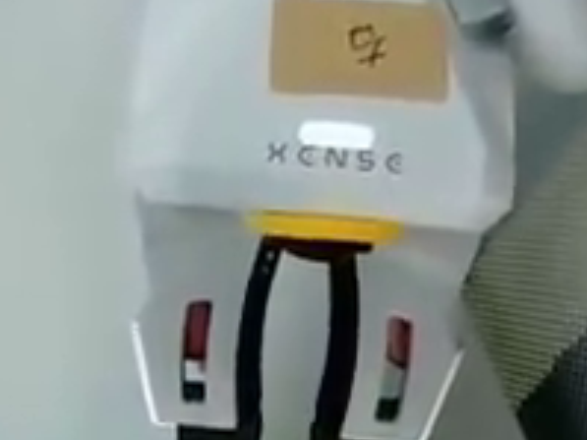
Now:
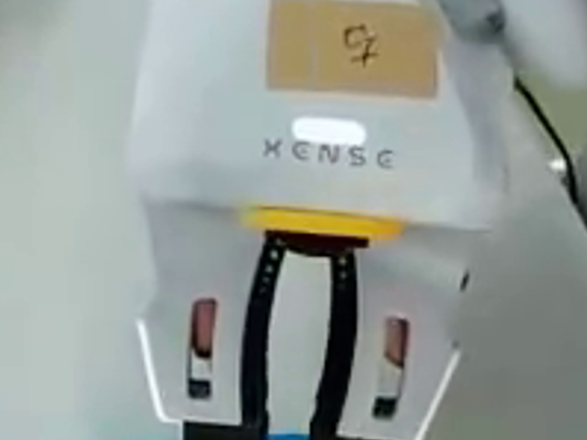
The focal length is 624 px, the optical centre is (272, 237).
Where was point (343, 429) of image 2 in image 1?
moved
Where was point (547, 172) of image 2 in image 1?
hidden
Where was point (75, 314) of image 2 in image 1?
out of view
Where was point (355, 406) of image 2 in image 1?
moved
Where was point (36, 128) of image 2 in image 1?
out of view
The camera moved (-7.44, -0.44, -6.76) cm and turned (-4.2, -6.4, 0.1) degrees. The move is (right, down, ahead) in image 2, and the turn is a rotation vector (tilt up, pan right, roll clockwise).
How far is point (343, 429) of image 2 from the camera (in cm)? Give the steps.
In image 1: it moved, so can't triangulate
Depth by eye ≈ 15.6 cm
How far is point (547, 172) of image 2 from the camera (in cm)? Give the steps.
In image 1: hidden, so can't triangulate
Depth by eye ≈ 38.9 cm
